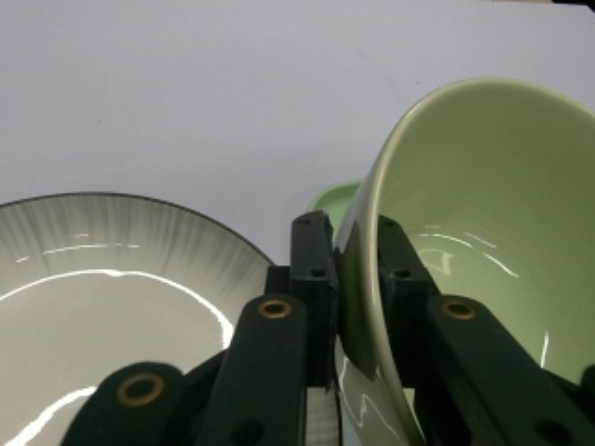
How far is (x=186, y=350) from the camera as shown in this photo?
17.2 centimetres

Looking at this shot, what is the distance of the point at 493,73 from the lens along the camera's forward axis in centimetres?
38.8

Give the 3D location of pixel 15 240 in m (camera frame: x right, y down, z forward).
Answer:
(-0.116, 0.007, 0.166)

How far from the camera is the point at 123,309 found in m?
0.174

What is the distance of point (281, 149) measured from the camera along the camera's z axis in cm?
26.0

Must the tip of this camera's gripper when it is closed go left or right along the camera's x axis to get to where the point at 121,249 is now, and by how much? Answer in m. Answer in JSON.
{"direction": "left", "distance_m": 0.090}

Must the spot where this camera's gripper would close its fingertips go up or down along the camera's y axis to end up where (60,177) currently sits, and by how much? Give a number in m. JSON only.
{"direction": "up", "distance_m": 0.031}

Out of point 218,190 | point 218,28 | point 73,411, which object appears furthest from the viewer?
point 218,28

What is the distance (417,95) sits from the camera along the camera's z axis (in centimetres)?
33.4

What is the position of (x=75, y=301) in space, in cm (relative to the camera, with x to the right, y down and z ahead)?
(-9.4, 3.3, 17.1)

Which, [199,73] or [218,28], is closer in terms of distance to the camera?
[199,73]

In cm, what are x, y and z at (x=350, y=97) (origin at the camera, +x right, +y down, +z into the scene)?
(4.1, -9.6, 30.9)

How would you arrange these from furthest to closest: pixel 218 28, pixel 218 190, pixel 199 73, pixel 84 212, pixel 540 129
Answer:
pixel 218 28 → pixel 199 73 → pixel 218 190 → pixel 84 212 → pixel 540 129

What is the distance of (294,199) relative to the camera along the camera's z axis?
240mm

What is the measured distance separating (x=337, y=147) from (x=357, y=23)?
0.169 metres

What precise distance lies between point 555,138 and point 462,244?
0.143ft

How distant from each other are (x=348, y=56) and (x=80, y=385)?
30.2cm

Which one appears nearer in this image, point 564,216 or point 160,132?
point 564,216

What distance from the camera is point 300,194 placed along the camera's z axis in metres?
0.244

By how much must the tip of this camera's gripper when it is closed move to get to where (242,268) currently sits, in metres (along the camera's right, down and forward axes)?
(-0.035, 0.013, 0.069)

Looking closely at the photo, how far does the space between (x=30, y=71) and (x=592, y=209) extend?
289 millimetres

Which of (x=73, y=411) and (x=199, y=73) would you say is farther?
(x=199, y=73)

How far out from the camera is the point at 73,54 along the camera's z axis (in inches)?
10.19

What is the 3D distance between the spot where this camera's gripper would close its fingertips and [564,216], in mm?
70

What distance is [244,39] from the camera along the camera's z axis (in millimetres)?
314

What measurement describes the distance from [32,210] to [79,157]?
0.199 feet

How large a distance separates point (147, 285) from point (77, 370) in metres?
0.043
